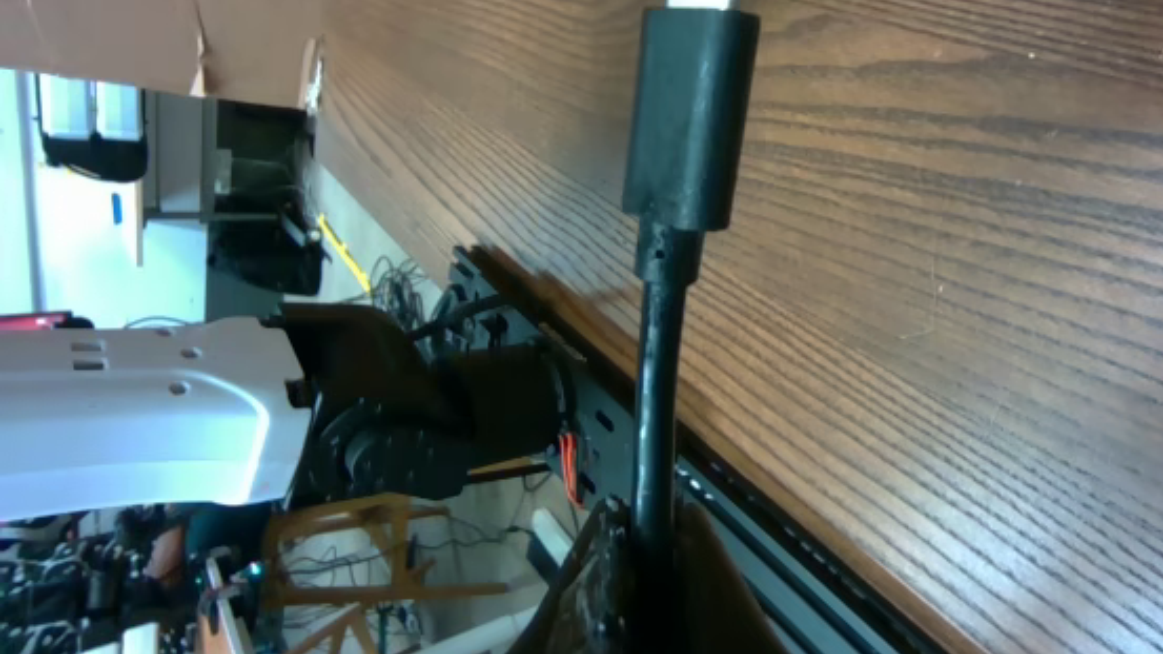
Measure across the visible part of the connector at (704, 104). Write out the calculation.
Physical size ≈ 1.2 cm
Edge pixels: (638, 97), (747, 110)
Apparent size = √((747 − 638)² + (110 − 97)²) = 110 px
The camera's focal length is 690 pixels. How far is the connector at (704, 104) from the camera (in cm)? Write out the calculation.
Distance from the camera = focal length × physical size / apparent size = 690 × 1.2 / 110 = 7.5 cm
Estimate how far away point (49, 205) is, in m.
2.926
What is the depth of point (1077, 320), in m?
0.215
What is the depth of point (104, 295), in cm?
313.9
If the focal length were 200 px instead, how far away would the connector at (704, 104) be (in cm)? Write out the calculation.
Distance from the camera = focal length × physical size / apparent size = 200 × 1.2 / 110 = 2.2 cm
